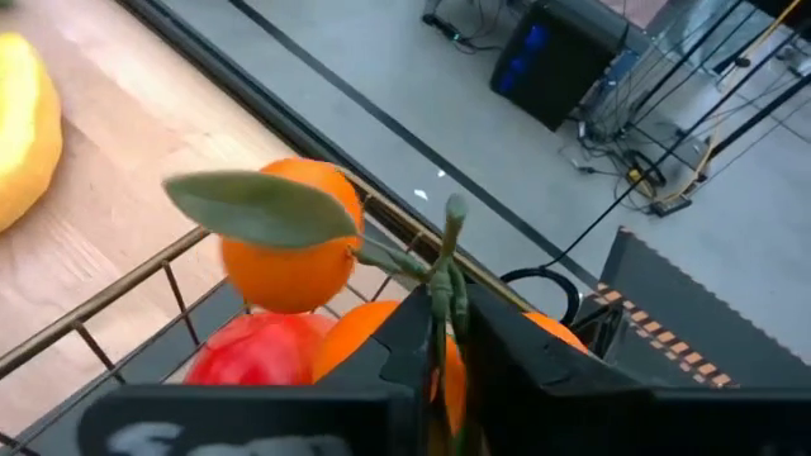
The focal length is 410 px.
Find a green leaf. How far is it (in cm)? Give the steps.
Pixel: (257, 208)
Endpoints: (165, 187), (356, 231)
Size in the image = sqrt((356 - 165)^2 + (231 - 187)^2) = 196 px
True size ≈ 4.6 cm
Depth = focal length * true size / size in the image = 410 * 4.6 / 196 = 9.6 cm
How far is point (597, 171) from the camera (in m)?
2.155
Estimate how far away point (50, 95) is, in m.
0.266
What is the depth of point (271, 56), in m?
1.759
